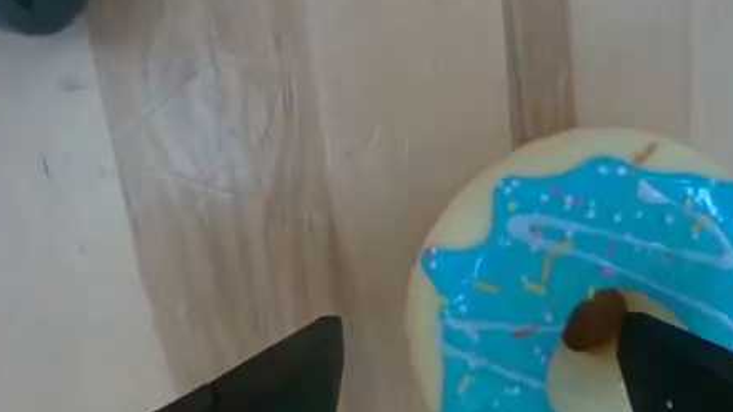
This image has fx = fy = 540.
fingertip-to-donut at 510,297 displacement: right: 0.004 m; up: 0.010 m; back: 0.003 m
